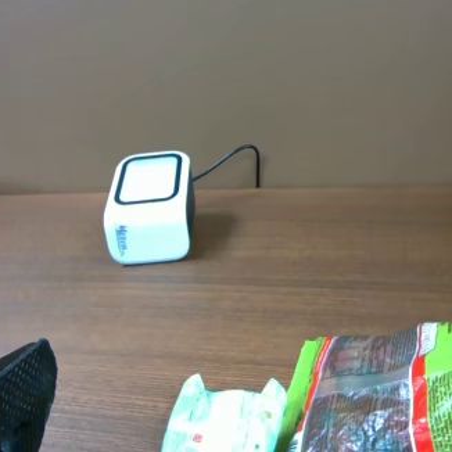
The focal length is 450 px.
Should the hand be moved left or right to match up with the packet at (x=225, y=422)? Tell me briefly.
To grasp the packet at (x=225, y=422), the jaws have to slide left.
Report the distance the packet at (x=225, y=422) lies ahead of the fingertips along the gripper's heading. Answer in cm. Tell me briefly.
The gripper's remaining advance to be level with the packet at (x=225, y=422) is 11.4 cm.
